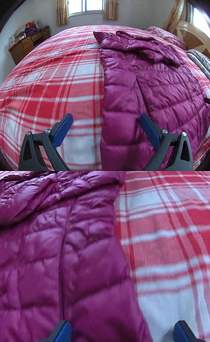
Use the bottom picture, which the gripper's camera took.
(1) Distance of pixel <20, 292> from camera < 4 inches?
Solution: No
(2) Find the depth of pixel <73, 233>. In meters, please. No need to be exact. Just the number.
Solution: 0.17
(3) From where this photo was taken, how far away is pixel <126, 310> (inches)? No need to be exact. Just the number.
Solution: 4
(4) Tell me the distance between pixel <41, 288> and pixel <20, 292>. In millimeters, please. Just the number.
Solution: 23
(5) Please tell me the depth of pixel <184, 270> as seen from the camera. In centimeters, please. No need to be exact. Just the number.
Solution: 13
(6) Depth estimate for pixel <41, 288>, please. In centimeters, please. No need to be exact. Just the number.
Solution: 13
